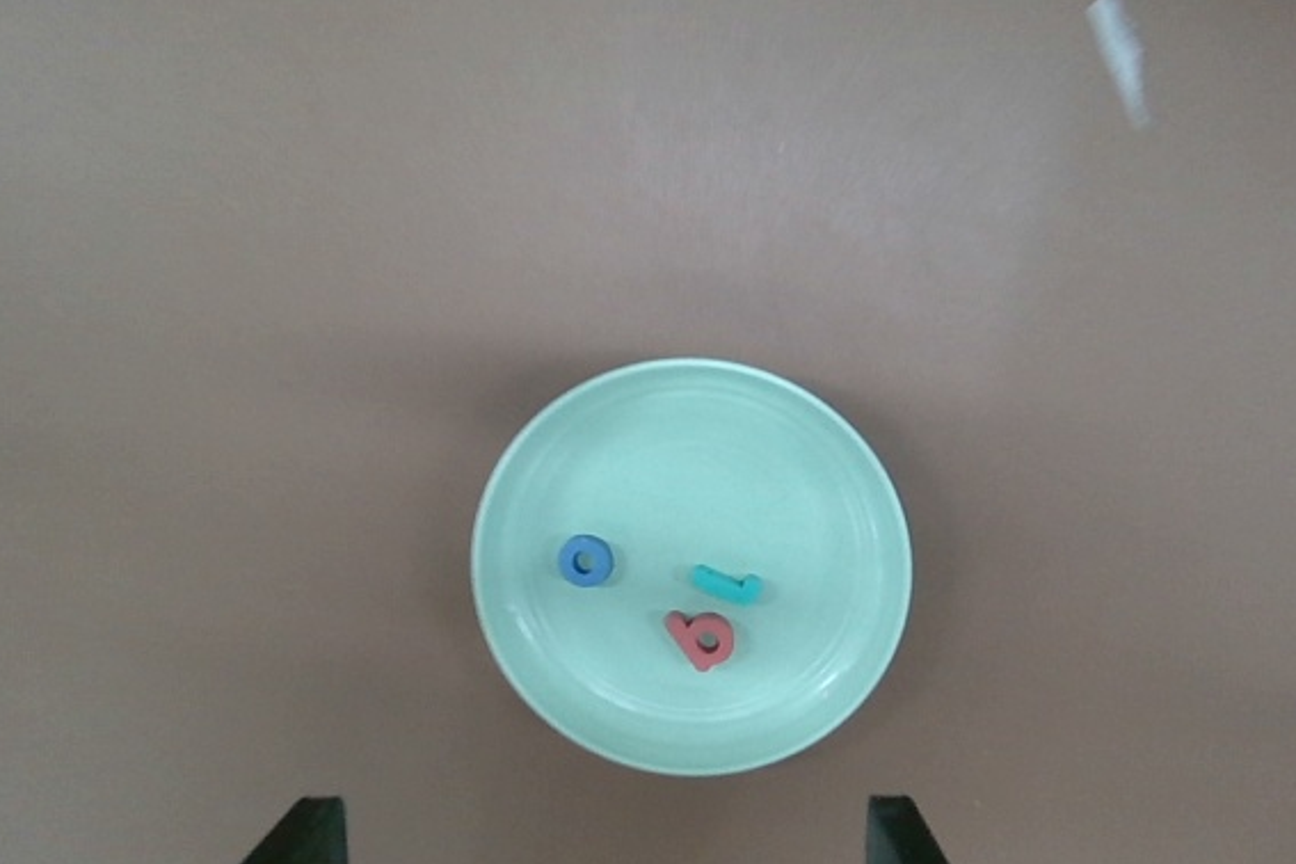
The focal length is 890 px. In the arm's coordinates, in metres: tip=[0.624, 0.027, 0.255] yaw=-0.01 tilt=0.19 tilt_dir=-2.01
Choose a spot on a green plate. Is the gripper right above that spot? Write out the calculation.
Green plate: pixel (716, 465)
Going straight down, the gripper lands at: (686, 473)
Gap right in the image: about 0.014 m
Gap up in the image: about 0.003 m
Image right, in the arm's axes = (cos(yaw), sin(yaw)) = (cos(-0.01), sin(-0.01)) = (1.000, -0.010)
Image up, in the arm's axes = (-sin(yaw), cos(yaw)) = (0.010, 1.000)
Move = gap right * image right + gap up * image up = 0.014 * (1.000, -0.010) + 0.003 * (0.010, 1.000) = (0.014, 0.003) m
New position = tip + move = (0.624, 0.027) + (0.014, 0.003) = (0.638, 0.030) m
Distance to move = sqrt(0.014^2 + 0.003^2) = 0.014 m
Lined up (within 0.02 m)? 0.014 < 0.02, so yes
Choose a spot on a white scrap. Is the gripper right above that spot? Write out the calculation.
White scrap: pixel (1112, 26)
Going straight down, the gripper lands at: (686, 473)
Gap right in the image: about 0.177 m
Gap up in the image: about 0.187 m
Image right, in the arm's axes = (cos(yaw), sin(yaw)) = (cos(-0.01), sin(-0.01)) = (1.000, -0.010)
Image up, in the arm's axes = (-sin(yaw), cos(yaw)) = (0.010, 1.000)
Move = gap right * image right + gap up * image up = 0.177 * (1.000, -0.010) + 0.187 * (0.010, 1.000) = (0.179, 0.185) m
New position = tip + move = (0.624, 0.027) + (0.179, 0.185) = (0.803, 0.212) m
Distance to move = sqrt(0.179^2 + 0.185^2) = 0.257 m
Lined up (within 0.02 m)? 0.257 >= 0.02, so no
